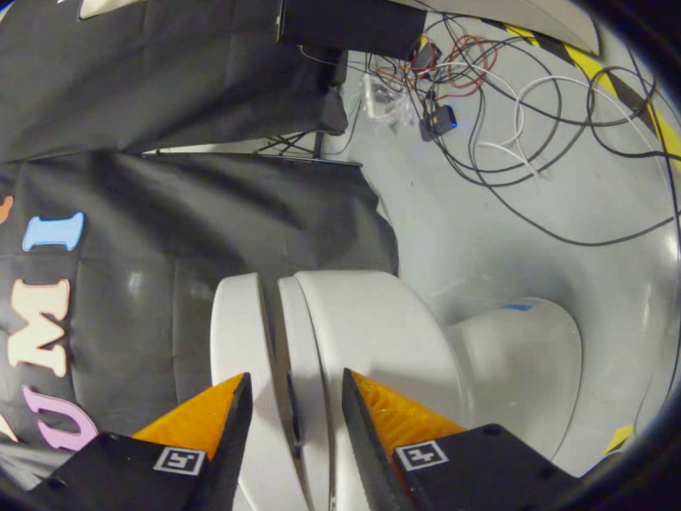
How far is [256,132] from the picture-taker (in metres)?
1.089

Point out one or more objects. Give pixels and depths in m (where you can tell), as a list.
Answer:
- pedestal [515,365]
- toilet bowl [382,339]
- yellow-and-black striped tape [620,91]
- black box [346,20]
- floor [523,224]: 0.410 m
- seat [306,347]

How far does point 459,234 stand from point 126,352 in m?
0.937

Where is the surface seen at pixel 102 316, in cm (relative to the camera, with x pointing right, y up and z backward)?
(-69.6, -20.9, -62.3)

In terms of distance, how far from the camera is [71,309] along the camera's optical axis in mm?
581

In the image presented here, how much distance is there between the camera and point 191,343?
70.5cm

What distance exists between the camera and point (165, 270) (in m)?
0.766

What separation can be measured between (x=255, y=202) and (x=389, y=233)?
47.5 centimetres

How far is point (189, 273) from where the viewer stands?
31.18 inches

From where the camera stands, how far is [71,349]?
0.535 metres

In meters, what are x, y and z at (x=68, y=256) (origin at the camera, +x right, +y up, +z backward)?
(-0.879, 0.002, -0.635)

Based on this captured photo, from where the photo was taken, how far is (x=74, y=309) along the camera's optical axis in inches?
23.13

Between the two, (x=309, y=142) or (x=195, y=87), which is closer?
(x=195, y=87)

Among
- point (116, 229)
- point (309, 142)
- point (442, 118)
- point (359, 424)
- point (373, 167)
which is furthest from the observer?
point (309, 142)

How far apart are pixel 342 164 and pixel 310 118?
300 millimetres

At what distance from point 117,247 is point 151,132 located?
53.4cm

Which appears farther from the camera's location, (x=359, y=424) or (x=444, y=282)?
(x=444, y=282)

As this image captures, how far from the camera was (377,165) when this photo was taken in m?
0.976
